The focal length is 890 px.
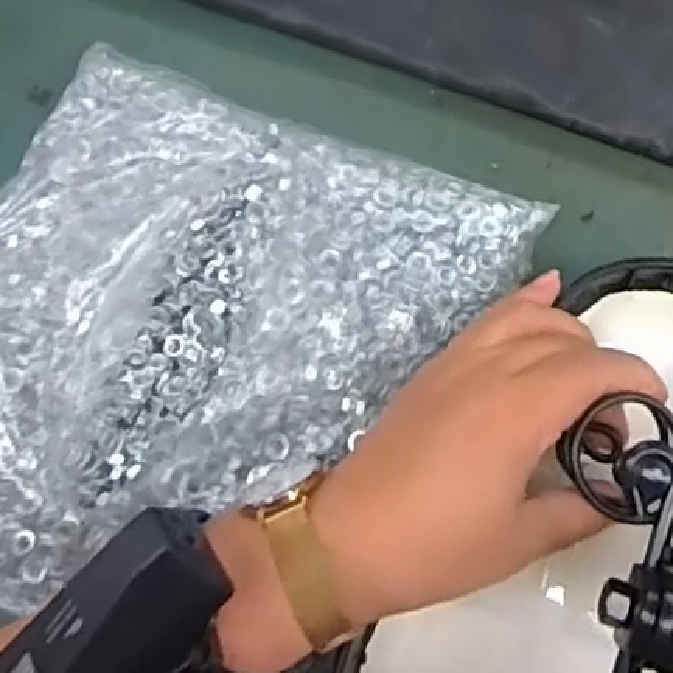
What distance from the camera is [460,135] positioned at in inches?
17.54

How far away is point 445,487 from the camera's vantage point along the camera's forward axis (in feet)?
1.015

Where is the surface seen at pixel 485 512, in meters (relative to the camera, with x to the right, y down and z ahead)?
(0.052, 0.058, 0.311)

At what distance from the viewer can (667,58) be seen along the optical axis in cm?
42.6

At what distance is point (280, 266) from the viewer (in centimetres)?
41.2

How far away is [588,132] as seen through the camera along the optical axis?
1.415 ft

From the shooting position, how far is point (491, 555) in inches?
12.54

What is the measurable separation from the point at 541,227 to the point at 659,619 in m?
0.204

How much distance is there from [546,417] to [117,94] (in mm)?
278

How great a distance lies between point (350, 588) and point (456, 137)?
231mm

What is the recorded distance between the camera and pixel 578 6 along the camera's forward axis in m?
0.439

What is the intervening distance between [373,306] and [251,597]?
142 millimetres

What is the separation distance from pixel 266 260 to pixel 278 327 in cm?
3.3

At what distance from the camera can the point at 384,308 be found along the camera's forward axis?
0.405 meters

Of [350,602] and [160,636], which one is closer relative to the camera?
[160,636]

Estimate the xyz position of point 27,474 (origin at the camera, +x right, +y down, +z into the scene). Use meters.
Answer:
(-0.129, 0.055, 0.421)

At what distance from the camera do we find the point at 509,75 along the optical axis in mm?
437

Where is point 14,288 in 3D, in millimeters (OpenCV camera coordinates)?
(-146, -25, 438)

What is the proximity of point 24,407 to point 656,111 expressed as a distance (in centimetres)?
32.7
